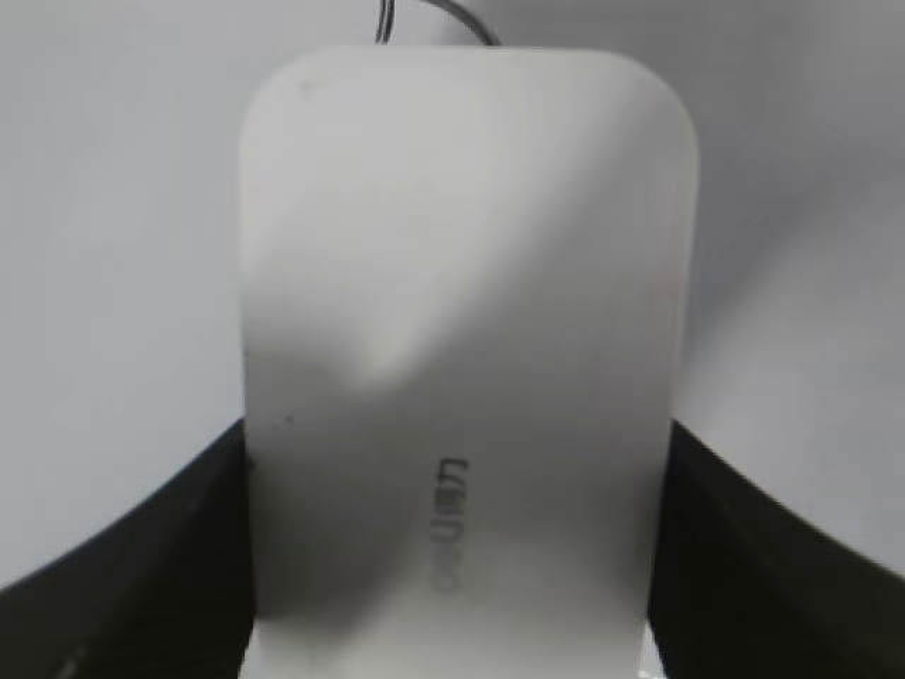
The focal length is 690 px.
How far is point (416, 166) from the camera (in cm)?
8.9
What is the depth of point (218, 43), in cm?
19.5
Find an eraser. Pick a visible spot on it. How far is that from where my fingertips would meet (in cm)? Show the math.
Where the fingertips would meet: at (448, 459), depth ~ 12.1 cm
Eraser: at (467, 354), depth ~ 9.3 cm
Forward = object depth - fingertip depth = 9.3 - 12.1 = -2.8 cm
Right of the fingertips ~ 0.3 cm
Down from the fingertips ~ -2.0 cm
Distance = sqrt(forward**2 + right**2 + down**2) = sqrt((-2.8)**2 + 0.3**2 + (-2.0)**2) = 3.5 cm
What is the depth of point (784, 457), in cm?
18.5
